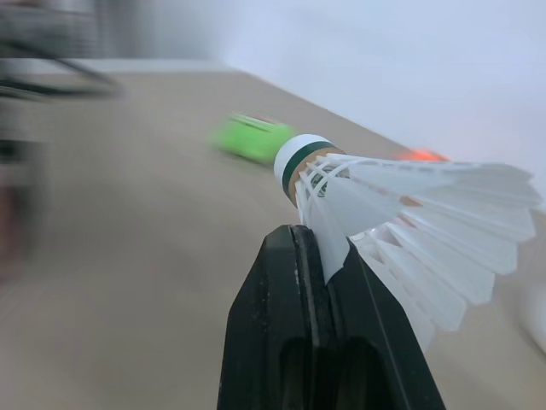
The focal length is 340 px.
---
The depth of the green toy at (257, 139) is 42.2 centimetres.
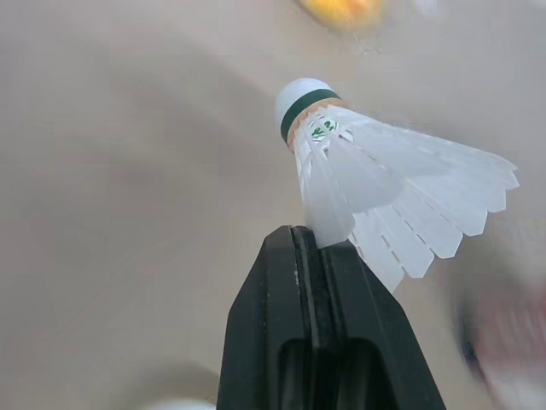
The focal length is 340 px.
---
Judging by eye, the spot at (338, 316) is 6.0 centimetres from the camera.
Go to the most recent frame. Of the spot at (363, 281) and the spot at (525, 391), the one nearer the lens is the spot at (363, 281).
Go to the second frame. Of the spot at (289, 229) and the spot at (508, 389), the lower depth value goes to the spot at (289, 229).
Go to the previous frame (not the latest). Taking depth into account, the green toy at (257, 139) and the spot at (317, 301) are 37.4 centimetres apart.
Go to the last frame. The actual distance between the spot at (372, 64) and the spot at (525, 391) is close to 25.5 centimetres.
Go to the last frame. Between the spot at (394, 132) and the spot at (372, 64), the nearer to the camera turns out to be the spot at (394, 132).
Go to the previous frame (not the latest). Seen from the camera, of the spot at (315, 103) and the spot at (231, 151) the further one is the spot at (315, 103).
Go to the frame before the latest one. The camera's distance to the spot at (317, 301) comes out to 6.2 centimetres.
